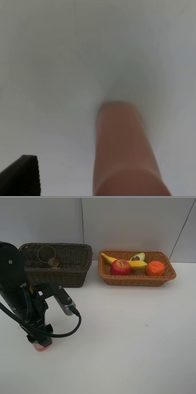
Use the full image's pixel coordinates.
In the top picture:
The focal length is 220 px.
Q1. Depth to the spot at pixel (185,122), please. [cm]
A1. Roughly 14.7 cm.

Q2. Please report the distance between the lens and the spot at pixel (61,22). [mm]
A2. 122 mm or so.

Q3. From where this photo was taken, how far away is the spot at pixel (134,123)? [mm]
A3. Somewhere near 128 mm.

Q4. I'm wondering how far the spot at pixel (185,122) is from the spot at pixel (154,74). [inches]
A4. Straight line: 1.6 in.

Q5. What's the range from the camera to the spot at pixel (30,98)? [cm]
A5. Close to 14.0 cm.

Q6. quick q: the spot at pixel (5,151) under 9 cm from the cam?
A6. No

